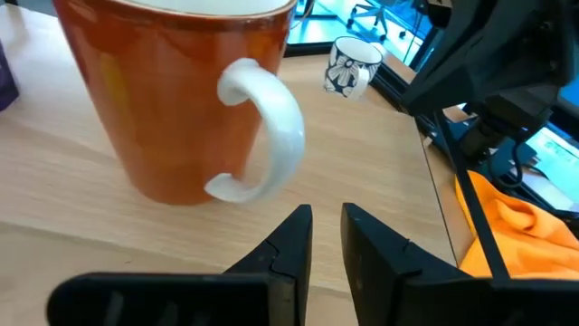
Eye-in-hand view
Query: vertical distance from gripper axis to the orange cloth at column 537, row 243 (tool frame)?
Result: Down: 6.8 in.
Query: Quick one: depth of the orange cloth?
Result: Approximately 15.2 in.
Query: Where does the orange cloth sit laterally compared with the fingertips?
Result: Right: 12.5 in.
